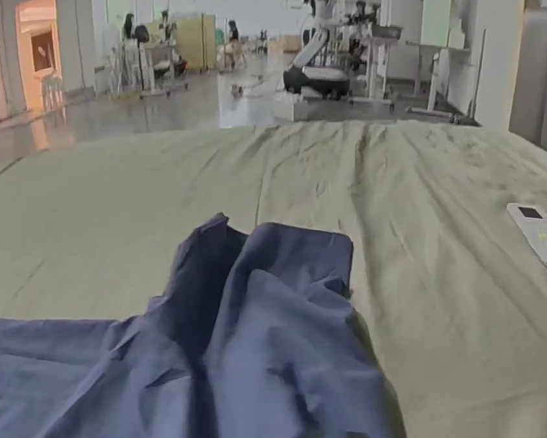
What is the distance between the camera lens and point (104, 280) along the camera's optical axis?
339mm

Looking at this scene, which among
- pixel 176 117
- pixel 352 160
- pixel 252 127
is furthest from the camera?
pixel 176 117

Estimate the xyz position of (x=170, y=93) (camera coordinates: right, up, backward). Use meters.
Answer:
(-1.532, 1.835, -5.132)

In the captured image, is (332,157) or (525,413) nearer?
(525,413)

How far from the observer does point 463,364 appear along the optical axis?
21.9 centimetres

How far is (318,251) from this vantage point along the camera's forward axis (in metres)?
0.342

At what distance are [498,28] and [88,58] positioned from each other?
6425 millimetres

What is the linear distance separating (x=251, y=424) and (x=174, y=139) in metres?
0.707

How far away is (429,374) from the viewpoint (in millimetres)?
216

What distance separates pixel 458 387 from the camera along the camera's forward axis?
20.3 cm

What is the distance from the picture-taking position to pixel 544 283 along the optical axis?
11.24 inches

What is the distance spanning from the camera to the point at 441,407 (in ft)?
0.627

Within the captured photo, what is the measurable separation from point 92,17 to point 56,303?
7.250m

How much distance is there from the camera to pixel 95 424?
0.187 meters

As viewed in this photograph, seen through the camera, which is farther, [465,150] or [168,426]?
[465,150]

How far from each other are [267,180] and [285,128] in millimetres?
314

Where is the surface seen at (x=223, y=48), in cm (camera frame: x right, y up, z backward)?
(-100.3, 317.6, -646.6)

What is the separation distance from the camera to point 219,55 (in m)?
6.534

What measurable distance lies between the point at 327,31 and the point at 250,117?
1.277m

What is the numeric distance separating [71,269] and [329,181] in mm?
351

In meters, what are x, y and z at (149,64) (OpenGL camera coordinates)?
(-2.054, 2.529, -5.539)

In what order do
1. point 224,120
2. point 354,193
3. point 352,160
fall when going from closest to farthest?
point 354,193
point 352,160
point 224,120
